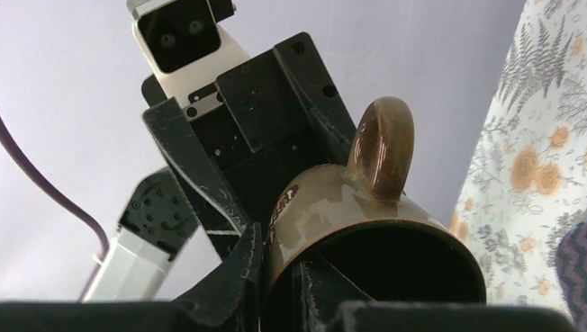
The distance from the camera to the spot at pixel <447, 101> comes out to 555 millimeters.
The distance of the spot at pixel <410, 85> from the spot at pixel <447, 101> is about 55 millimeters.
As for the spot at pixel <311, 92> and the spot at pixel <290, 240>, the farther away is the spot at pixel <311, 92>.
Weighing the spot at pixel <116, 116> against the spot at pixel <582, 28> for camera distance, the nearer is the spot at pixel <582, 28>.
The spot at pixel <410, 85> has a depth from the camera of 552 millimeters.
The range from the camera to the spot at pixel <259, 210> is 230 millimeters.
